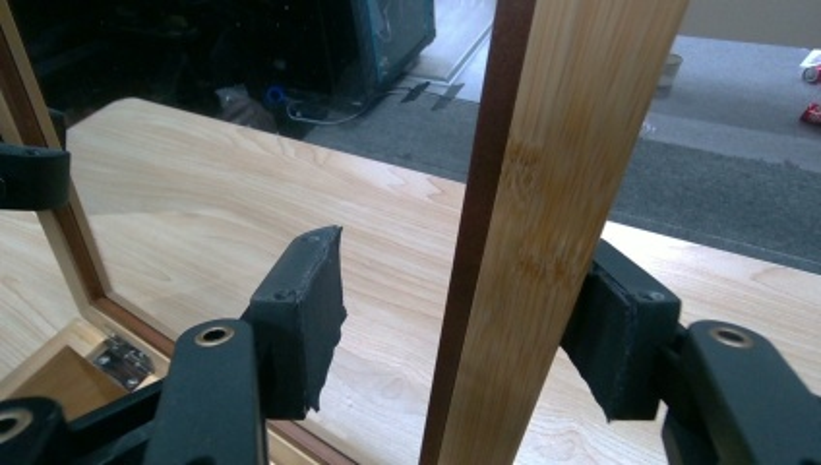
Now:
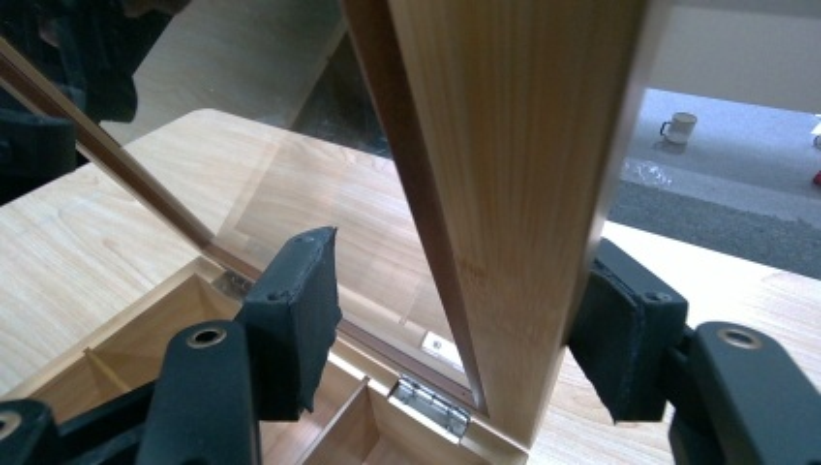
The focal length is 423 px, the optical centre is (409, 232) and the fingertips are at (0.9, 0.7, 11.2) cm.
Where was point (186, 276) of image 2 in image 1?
[57, 349]
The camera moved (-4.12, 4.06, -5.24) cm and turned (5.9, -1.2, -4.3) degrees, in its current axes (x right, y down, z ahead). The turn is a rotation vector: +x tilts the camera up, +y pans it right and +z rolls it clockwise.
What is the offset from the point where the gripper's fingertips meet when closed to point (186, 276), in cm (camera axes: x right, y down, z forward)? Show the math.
Same point in image 1: (57, 349)
Lens distortion: small
Corrected for the turn = (57, 349) rotated by (-5.9, 1.2, 4.3) degrees = (52, 368)
Disparity in x = 52 − 186 = -134 px
Pixels from centre = 52 − 409 = -357 px
Depth = (focal length × move right − pixels from centre × move ahead) ÷ disparity = (423 × (-4.12) − (-357) × (-5.24)) ÷ (-134) = (-1742.76 − 1870.68) ÷ (-134) = -3613.44 ÷ (-134) = 27.0 cm
Right of the camera = (x − centre x) × depth ÷ focal length = (186 − 409) × 27.0 ÷ 423 = -14.2 cm
Down from the camera = (y − centre y) × depth ÷ focal length = (276 − 232) × 27.0 ÷ 423 = 2.8 cm
Offset = (right, down, depth) − fingertips = (-14.2, 2.8, 27.0) − (0.9, 0.7, 11.2) = (-15.1, 2.1, 15.8) cm
Between the fingers? no
